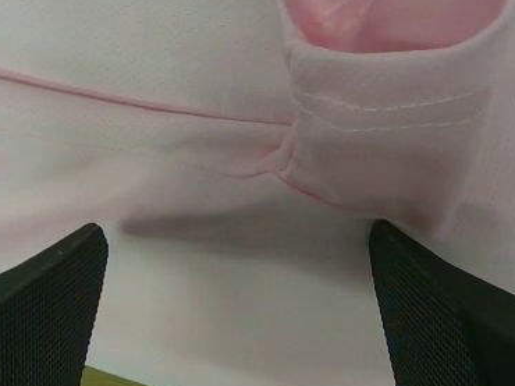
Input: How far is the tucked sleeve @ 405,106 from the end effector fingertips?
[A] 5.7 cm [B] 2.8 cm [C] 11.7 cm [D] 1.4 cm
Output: A
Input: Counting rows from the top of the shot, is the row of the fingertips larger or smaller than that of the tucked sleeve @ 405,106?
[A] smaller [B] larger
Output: B
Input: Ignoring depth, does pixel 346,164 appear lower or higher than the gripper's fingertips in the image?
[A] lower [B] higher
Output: B
